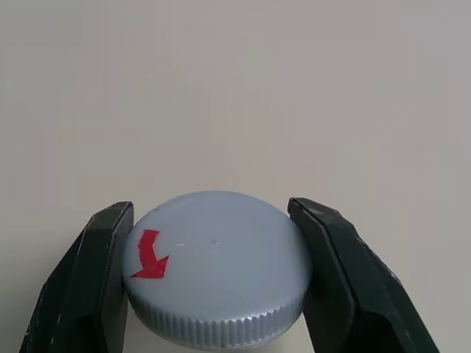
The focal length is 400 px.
<question>What width must the gripper clear to close on the cap at [215, 266]?
A: 24 mm
B: 12 mm
C: 46 mm</question>
<answer>C</answer>
<question>Depth to the cap at [215, 266], please.
A: 163 mm
B: 96 mm</question>
<answer>B</answer>
